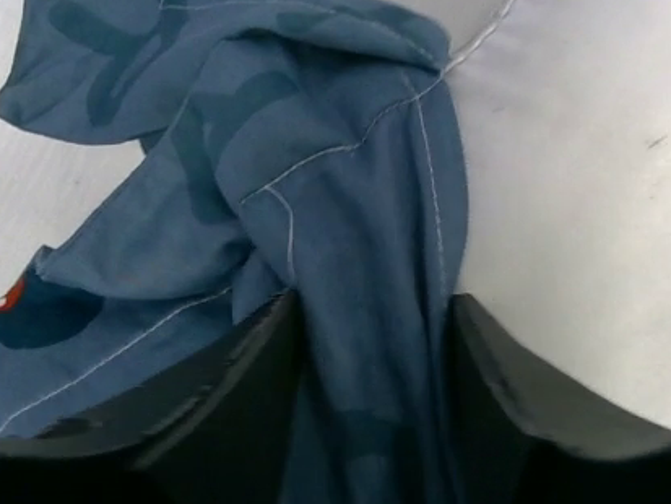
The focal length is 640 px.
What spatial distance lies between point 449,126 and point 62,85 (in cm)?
12.3

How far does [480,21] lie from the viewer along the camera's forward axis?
0.989 ft

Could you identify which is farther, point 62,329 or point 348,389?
point 62,329

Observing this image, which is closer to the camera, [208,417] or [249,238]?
[208,417]

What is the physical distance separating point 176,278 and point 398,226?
0.06 meters

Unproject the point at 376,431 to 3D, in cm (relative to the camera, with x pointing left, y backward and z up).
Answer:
(-0.9, -13.6, -3.8)

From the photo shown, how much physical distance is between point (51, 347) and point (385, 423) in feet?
0.36

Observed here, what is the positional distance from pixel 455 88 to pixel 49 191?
0.23 meters

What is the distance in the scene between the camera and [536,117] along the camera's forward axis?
0.15m

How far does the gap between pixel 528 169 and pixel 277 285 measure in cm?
6.6

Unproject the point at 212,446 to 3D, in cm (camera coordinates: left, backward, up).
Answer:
(1.5, -8.0, -2.4)

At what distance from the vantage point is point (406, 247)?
5.59 inches

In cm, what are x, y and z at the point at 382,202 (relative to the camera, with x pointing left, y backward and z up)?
(-1.1, -14.4, 1.1)

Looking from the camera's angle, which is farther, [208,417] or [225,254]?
[225,254]

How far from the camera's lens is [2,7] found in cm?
30.1

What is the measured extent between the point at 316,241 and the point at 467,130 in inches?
1.88

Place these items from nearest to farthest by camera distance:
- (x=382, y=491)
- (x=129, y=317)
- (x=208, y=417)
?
(x=208, y=417)
(x=382, y=491)
(x=129, y=317)

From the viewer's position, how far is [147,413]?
8.2 centimetres

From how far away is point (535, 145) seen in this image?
151 mm

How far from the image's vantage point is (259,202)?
0.15 meters

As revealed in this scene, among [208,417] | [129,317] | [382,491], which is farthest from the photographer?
[129,317]

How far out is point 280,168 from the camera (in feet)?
0.49

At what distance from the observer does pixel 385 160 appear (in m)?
0.15
